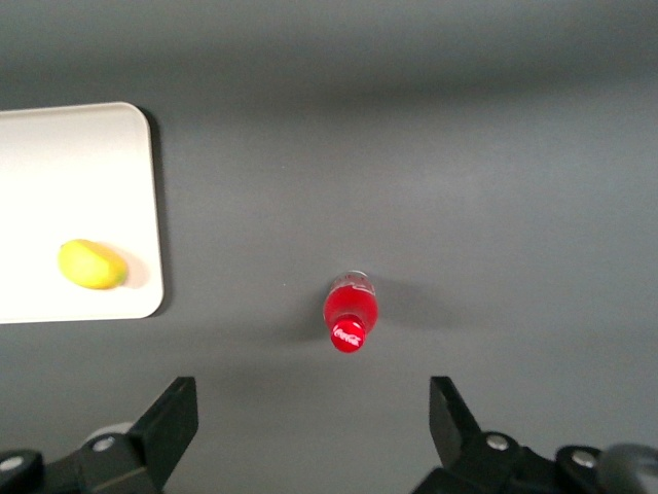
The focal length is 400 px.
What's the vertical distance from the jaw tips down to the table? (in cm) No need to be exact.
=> The fingertips are 32 cm off the table.
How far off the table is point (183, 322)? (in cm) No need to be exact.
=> Relative to the table, the height of point (183, 322) is 0 cm.
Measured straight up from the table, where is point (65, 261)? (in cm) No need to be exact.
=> Measured up from the table, point (65, 261) is at 4 cm.
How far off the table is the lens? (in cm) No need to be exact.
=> The camera is 47 cm above the table.
